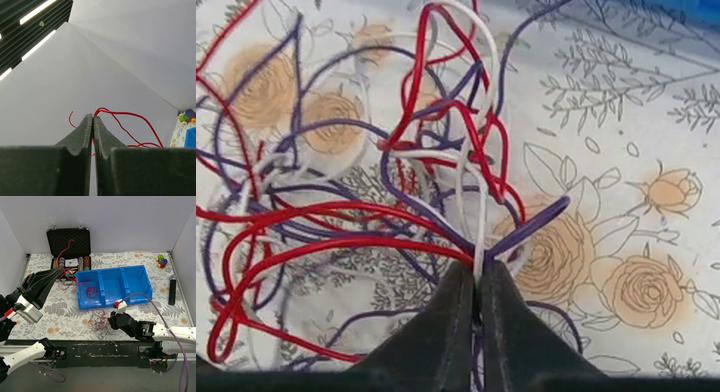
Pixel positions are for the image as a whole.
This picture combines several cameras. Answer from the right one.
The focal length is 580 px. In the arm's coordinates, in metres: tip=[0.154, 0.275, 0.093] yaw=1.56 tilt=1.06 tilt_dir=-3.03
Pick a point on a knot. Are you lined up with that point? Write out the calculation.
Knot: pixel (390, 145)
Going straight down, the gripper lands at: (525, 285)
Offset right in the image: about -0.051 m
Offset up in the image: about 0.055 m
Image right, in the arm's axes = (cos(yaw), sin(yaw)) = (cos(1.56), sin(1.56)) = (0.011, 1.000)
Image up, in the arm's axes = (-sin(yaw), cos(yaw)) = (-1.000, 0.011)
Move = offset right * image right + offset up * image up = -0.051 * (0.011, 1.000) + 0.055 * (-1.000, 0.011) = (-0.056, -0.050) m
Target = tip + move = (0.154, 0.275) + (-0.056, -0.050) = (0.098, 0.225) m
Length of the move = sqrt((-0.056)^2 + (-0.050)^2) = 0.075 m
Lined up (within 0.02 m)? 0.075 >= 0.02, so no
